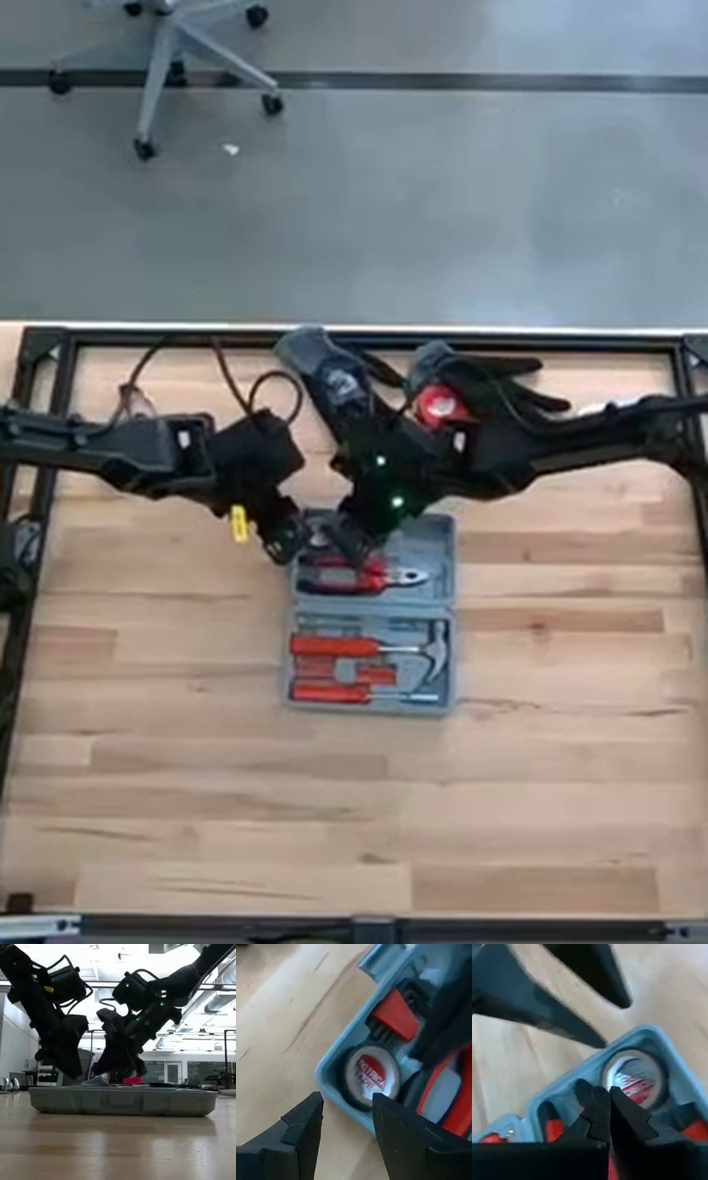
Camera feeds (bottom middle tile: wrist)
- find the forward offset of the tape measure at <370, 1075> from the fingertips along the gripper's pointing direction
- roughly 3.3 cm
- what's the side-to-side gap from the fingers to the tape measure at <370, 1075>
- right 1.9 cm
